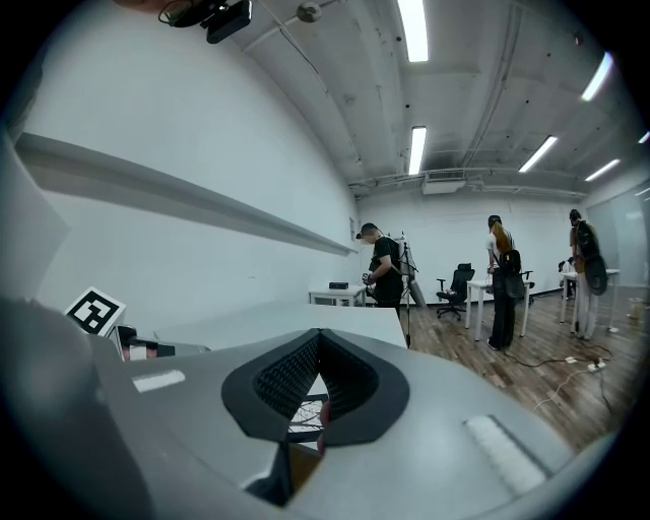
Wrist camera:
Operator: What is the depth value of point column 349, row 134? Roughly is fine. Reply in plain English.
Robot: The depth of point column 349, row 134 is 1.9 metres.
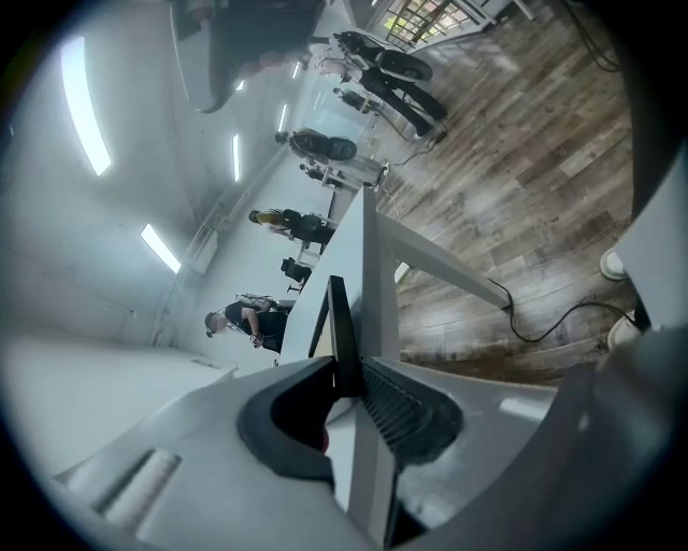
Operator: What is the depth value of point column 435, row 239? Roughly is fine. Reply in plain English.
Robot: The depth of point column 435, row 239 is 1.0 metres.
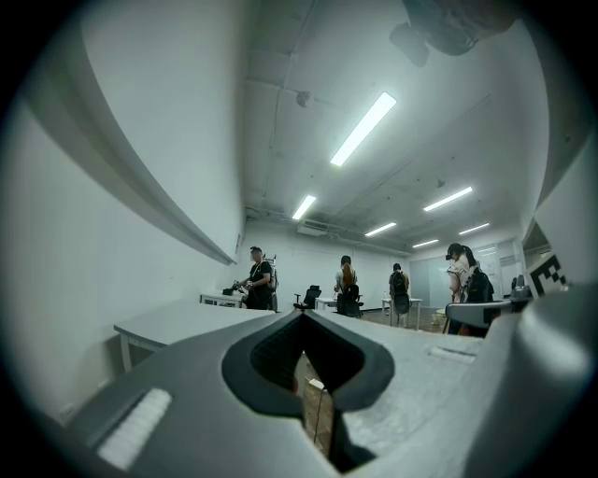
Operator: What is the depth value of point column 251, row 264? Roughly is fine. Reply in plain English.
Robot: The depth of point column 251, row 264 is 4.1 metres.
